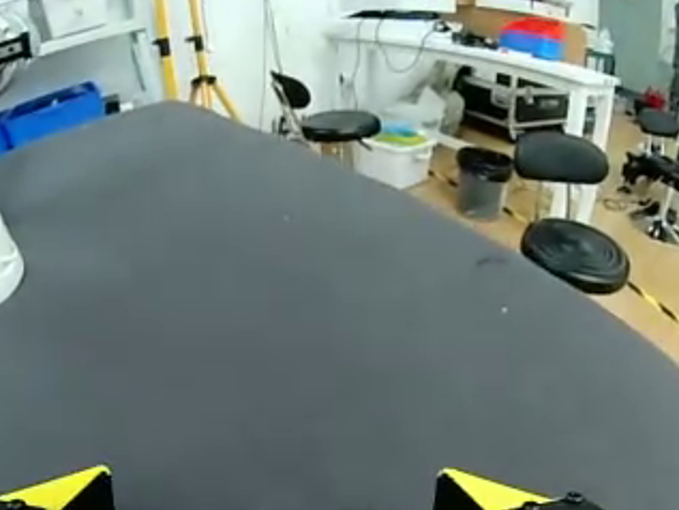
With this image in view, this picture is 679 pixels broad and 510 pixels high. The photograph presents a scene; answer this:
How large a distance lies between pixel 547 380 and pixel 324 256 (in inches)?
6.04

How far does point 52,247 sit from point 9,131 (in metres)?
1.529

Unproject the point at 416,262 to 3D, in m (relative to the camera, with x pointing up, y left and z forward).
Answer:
(-0.004, -0.047, 0.275)

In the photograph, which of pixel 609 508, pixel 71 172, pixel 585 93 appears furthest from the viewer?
pixel 585 93

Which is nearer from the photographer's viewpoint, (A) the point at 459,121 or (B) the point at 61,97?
(B) the point at 61,97

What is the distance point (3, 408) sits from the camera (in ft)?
0.570

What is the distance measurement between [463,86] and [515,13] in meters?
0.750

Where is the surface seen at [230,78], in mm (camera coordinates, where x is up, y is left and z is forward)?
(1018, 582, 2372)

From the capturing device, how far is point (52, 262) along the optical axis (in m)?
0.294

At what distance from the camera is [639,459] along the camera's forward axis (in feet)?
0.482

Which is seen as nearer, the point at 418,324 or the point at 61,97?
the point at 418,324

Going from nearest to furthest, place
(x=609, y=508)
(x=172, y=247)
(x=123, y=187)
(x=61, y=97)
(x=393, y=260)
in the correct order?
1. (x=609, y=508)
2. (x=393, y=260)
3. (x=172, y=247)
4. (x=123, y=187)
5. (x=61, y=97)

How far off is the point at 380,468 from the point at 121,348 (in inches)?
5.80

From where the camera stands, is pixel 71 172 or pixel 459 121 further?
pixel 459 121

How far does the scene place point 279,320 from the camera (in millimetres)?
231

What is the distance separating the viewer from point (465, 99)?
3117 mm

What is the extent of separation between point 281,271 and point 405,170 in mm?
2023

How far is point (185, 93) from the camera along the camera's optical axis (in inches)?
87.65

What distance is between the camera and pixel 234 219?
33.1cm

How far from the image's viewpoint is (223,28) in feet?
7.255

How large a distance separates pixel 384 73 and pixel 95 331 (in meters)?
2.859

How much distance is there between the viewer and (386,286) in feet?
0.836

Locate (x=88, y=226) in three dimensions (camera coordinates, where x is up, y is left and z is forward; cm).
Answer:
(3.1, 21.1, 34.2)
